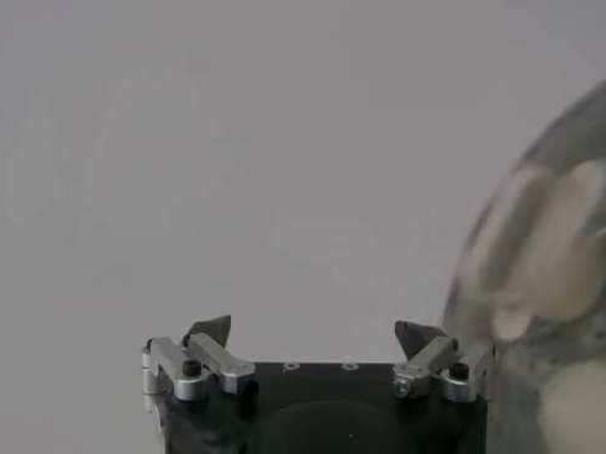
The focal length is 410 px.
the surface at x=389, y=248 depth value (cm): 51.4
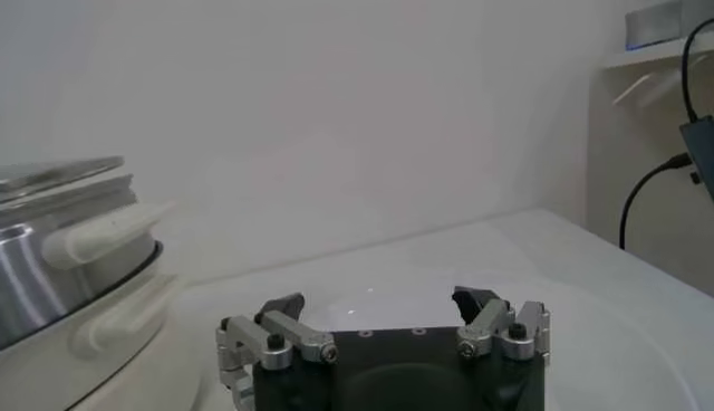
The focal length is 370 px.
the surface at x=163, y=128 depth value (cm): 58.5
